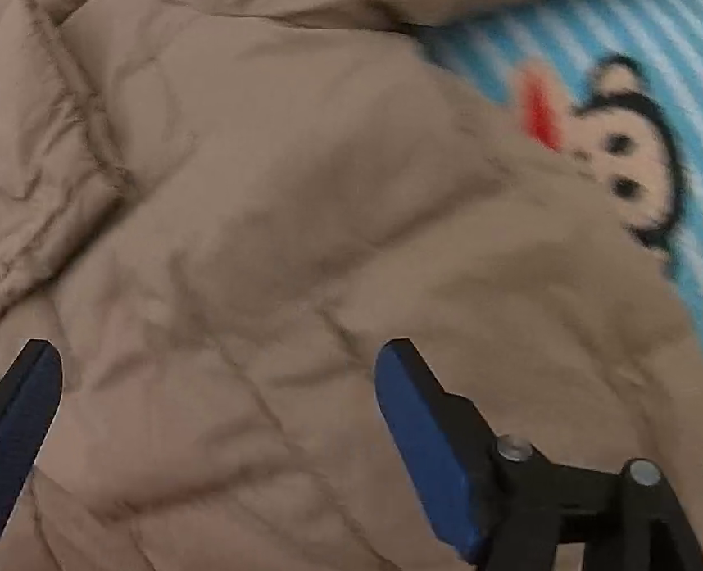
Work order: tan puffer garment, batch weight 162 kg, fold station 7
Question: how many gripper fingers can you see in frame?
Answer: Two fingers.

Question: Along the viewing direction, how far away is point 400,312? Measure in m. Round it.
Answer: About 0.17m.

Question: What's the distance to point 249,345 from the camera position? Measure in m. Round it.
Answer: Maybe 0.18m.

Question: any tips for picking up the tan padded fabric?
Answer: Pinch a fold or edge gently and lift slowly so the thin fabric doesn't snag or tear.

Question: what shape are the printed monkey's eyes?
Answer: They're small dark round dots.

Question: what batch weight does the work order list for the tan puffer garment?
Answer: The work order lists a batch weight of 162 kg.

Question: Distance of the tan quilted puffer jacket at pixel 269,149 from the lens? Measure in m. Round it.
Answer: Around 0.17m.

